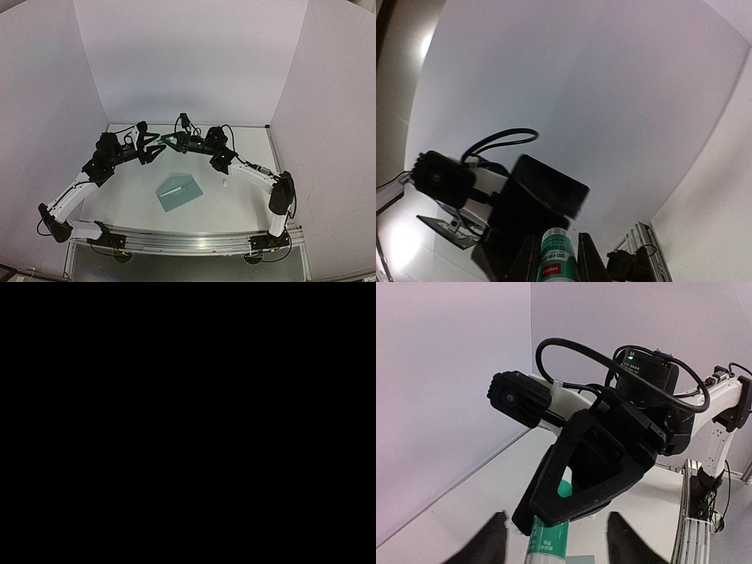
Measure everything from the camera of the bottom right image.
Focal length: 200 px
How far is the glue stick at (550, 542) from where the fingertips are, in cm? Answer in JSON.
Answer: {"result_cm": 1.2}
